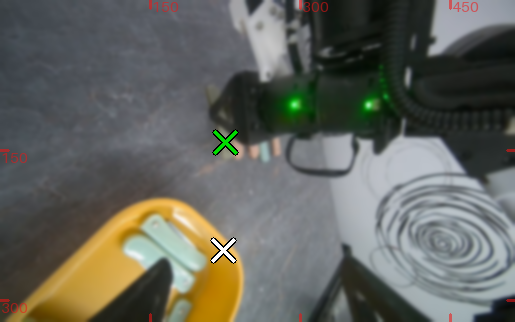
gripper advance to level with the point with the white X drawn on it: 81 mm
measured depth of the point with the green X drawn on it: 288 mm
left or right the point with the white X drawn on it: Left
